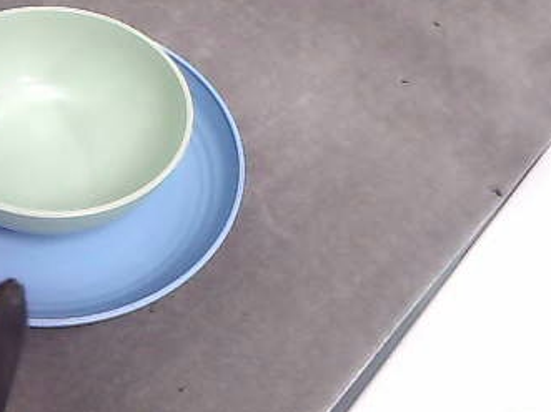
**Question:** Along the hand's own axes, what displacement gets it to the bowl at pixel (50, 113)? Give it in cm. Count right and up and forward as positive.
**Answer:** -15.2, -8.3, 31.1

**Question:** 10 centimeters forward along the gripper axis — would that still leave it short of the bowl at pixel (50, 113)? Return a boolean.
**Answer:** True

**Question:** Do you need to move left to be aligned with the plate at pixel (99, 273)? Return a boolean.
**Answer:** True

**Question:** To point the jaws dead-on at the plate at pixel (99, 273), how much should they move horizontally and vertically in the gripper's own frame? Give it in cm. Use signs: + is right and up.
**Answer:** -11.1, -14.5

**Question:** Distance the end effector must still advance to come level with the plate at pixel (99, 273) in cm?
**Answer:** 23.7

